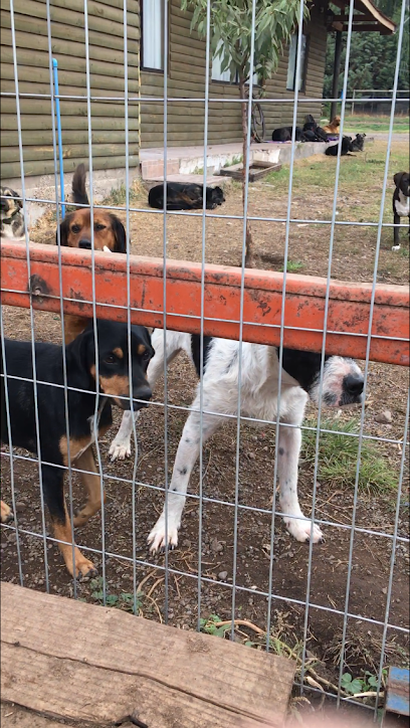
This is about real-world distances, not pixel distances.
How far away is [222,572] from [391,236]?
736 centimetres

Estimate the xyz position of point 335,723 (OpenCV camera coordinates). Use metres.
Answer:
(0.36, 1.01, 1.67)

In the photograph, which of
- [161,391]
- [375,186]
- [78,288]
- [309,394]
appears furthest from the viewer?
[375,186]

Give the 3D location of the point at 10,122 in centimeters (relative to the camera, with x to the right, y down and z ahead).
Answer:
(-230, -285, 703)

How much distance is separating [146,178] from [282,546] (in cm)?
826

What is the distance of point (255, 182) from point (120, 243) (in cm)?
862

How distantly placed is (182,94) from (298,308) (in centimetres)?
1272

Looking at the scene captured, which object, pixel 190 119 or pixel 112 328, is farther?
pixel 190 119

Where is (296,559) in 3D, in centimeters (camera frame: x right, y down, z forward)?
(40, 85, 260)

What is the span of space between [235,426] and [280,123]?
17520mm

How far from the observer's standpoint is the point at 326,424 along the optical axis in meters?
3.46

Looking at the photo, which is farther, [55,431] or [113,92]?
[113,92]

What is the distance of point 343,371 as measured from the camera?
7.10 ft

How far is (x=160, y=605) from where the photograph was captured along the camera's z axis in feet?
7.44

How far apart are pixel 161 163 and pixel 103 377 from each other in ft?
28.5

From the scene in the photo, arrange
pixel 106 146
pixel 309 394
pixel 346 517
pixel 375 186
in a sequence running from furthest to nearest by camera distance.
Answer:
1. pixel 375 186
2. pixel 106 146
3. pixel 346 517
4. pixel 309 394

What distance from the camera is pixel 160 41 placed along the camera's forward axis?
38.5ft

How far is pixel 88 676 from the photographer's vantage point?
5.25 feet

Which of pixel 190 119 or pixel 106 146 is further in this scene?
pixel 190 119

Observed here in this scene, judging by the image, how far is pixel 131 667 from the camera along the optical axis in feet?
5.29

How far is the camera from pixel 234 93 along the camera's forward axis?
15172mm

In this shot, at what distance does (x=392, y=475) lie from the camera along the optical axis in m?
3.13

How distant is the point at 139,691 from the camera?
5.08 feet
